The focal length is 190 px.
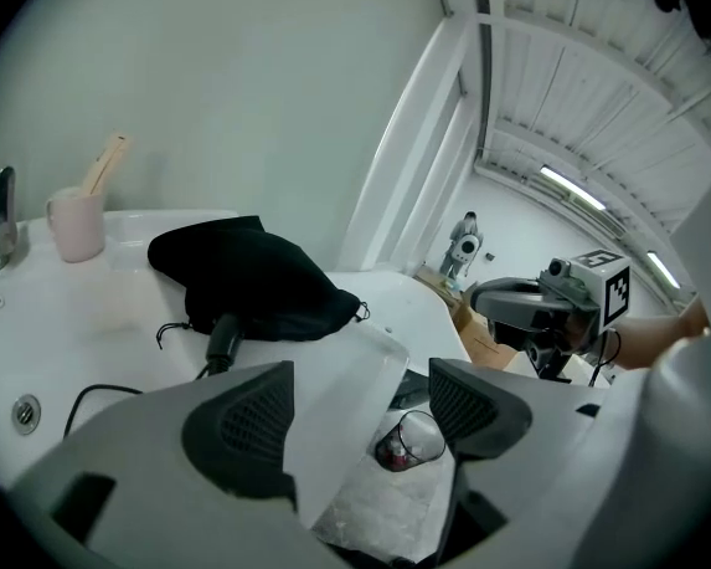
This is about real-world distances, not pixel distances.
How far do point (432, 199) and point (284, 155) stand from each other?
1738 millimetres

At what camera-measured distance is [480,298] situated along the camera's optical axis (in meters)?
0.160

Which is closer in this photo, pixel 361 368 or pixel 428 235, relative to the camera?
pixel 361 368

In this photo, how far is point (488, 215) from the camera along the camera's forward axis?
333.9 centimetres

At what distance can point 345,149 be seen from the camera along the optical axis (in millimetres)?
772

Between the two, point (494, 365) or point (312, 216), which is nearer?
point (312, 216)

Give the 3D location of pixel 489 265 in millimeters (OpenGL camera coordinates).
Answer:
(2964, 392, -3596)

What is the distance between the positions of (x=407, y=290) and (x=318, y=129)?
129.6 centimetres

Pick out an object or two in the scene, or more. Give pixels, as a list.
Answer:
- drawstring [169, 326]
- hair dryer [221, 342]

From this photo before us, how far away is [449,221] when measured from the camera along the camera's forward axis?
3.625 metres

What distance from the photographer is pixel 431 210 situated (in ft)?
6.135

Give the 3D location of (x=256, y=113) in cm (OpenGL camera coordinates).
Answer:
(-29.6, 49.2, -38.6)

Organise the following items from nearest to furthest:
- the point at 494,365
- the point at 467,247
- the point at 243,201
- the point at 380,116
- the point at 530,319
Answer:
1. the point at 530,319
2. the point at 243,201
3. the point at 380,116
4. the point at 494,365
5. the point at 467,247

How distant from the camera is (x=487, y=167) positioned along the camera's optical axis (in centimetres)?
295.4

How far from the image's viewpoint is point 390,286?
143.6cm

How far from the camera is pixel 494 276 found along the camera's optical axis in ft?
11.781

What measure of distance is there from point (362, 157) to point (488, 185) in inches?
151.62

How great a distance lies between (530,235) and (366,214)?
4.160m
